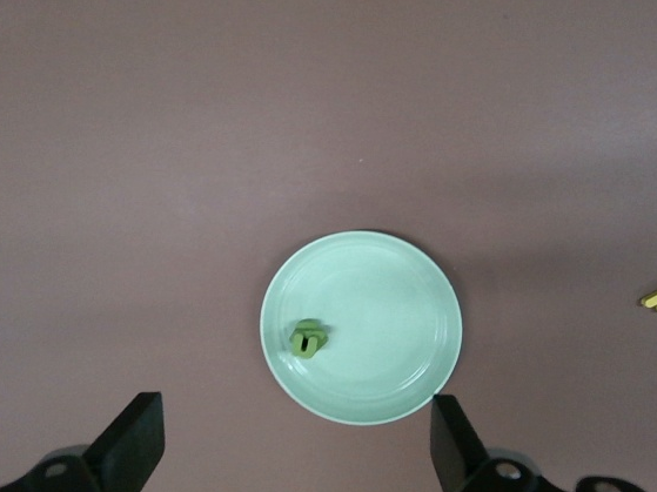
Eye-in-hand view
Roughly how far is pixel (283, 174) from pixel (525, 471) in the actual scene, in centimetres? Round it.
39 centimetres
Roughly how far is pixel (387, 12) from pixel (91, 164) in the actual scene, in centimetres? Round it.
34 centimetres
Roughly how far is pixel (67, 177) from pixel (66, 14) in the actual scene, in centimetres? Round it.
17 centimetres
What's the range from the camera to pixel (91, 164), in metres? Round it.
0.48 metres
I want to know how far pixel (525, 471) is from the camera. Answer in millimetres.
104 millimetres
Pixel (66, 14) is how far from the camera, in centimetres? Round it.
47 centimetres
